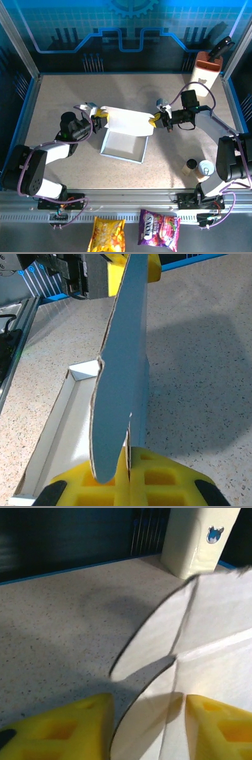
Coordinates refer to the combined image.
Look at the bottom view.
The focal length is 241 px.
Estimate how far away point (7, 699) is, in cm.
25.9
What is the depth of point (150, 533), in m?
0.712
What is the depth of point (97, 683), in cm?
30.0
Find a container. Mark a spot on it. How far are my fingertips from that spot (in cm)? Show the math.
Where the fingertips would meet: pixel (148, 708), depth ≈ 9.3 cm
Container: pixel (204, 531), depth ≈ 54.3 cm
Forward = object depth − fingertip depth = 54.3 − 9.3 = 45.0 cm
Right of the fingertips ≈ 13.2 cm
Down from the fingertips ≈ -23.4 cm
Straight-line distance = √(forward² + right² + down²) = √(45.0² + 13.2² + (-23.4)²) = 52.4 cm
